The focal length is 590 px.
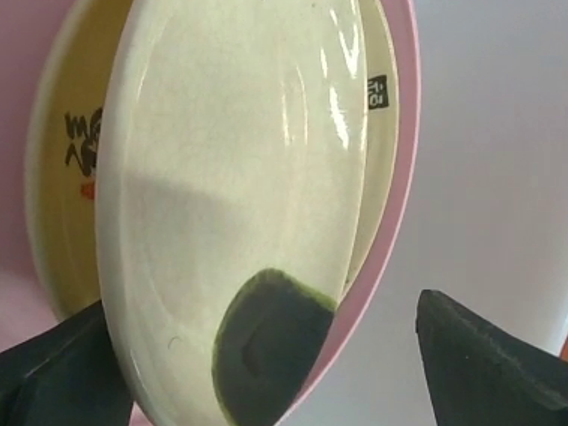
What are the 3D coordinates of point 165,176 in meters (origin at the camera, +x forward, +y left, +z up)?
(0.113, 0.023, 0.007)

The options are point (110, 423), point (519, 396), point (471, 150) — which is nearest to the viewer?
point (519, 396)

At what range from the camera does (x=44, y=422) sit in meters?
0.089

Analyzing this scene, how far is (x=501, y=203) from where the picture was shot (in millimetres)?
287

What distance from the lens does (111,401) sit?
12.2 centimetres

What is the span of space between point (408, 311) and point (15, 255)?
0.708ft

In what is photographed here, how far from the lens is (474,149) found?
0.296 meters

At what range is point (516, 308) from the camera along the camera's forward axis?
0.280 m

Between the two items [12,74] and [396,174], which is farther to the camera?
[396,174]

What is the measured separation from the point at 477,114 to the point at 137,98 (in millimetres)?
233

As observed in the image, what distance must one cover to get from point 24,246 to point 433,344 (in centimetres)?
10.0

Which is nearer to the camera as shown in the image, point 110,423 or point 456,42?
point 110,423

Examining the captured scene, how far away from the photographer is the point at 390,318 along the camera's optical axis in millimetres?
314

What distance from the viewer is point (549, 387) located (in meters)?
0.083

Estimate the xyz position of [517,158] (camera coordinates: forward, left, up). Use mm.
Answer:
(284, -113, 26)

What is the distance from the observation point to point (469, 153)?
0.296m

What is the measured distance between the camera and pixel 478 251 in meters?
0.291

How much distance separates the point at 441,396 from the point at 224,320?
52 millimetres

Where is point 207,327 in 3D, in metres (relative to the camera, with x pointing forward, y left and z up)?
(0.134, 0.017, -0.026)

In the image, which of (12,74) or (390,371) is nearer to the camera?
(12,74)

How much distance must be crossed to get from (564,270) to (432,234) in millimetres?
65

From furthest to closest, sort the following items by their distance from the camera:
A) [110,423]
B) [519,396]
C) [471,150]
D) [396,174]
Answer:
[471,150]
[396,174]
[110,423]
[519,396]

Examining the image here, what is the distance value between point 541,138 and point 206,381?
21.5 cm
